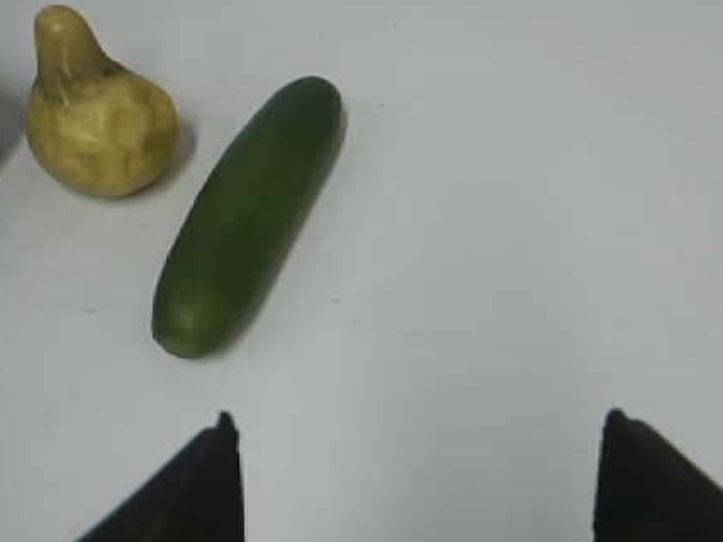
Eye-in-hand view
[request] Before I do anything, I need to know how wide the cucumber is. Tell me briefly.
[reply] The cucumber: about 4.9 cm.
[request] Say the depth of the cucumber. Tell me briefly.
[reply] Roughly 39.6 cm from the viewpoint.
